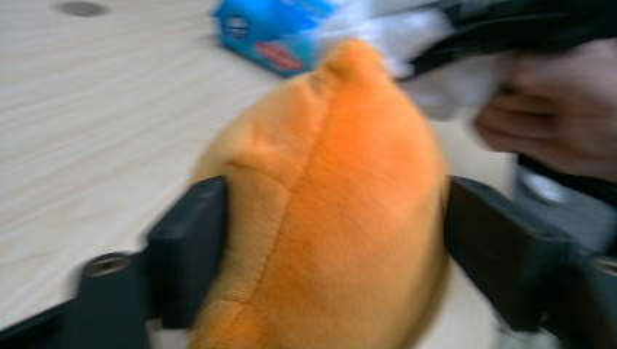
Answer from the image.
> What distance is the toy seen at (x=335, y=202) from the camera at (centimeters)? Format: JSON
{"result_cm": 8.3}
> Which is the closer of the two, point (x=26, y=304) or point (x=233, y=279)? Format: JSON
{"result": "point (x=233, y=279)"}
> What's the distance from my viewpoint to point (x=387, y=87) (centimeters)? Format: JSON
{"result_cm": 11.0}
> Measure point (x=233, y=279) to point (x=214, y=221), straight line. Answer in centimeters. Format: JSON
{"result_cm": 1.6}
